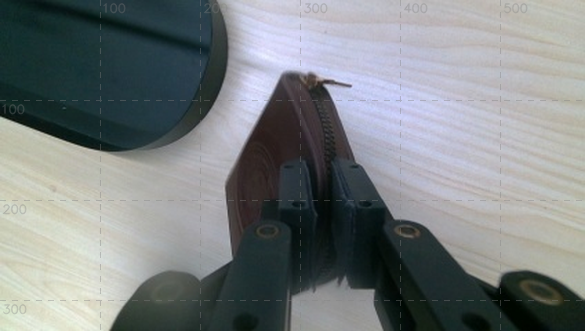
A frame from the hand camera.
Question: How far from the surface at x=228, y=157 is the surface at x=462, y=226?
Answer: 17.4 cm

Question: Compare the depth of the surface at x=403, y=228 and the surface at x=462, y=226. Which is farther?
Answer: the surface at x=462, y=226

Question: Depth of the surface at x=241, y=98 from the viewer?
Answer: 22.1 cm

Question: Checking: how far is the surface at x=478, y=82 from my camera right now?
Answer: 19.7 cm

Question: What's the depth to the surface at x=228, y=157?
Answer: 22.6 cm

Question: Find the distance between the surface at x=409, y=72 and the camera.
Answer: 20.3 cm

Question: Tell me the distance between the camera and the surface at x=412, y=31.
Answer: 20.1 cm

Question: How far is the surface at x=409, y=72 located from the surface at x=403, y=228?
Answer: 16.1 cm

